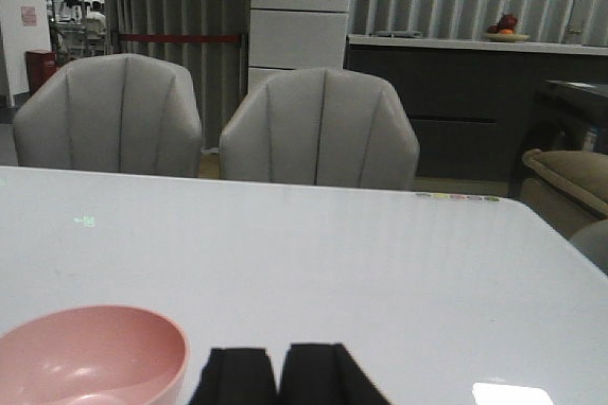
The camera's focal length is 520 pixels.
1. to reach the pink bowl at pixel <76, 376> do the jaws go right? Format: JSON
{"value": false}
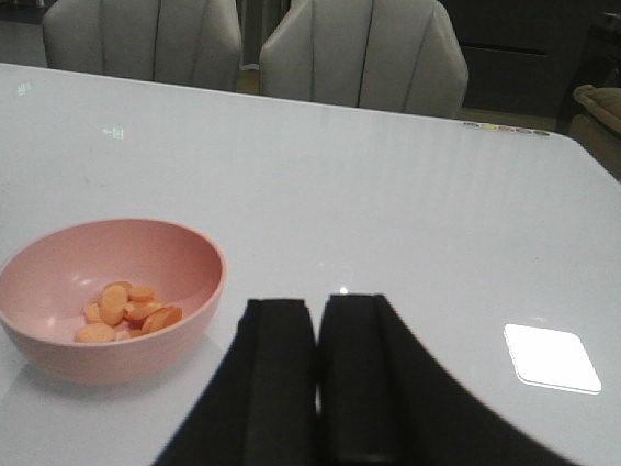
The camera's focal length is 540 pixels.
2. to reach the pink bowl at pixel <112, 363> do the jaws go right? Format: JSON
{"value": false}
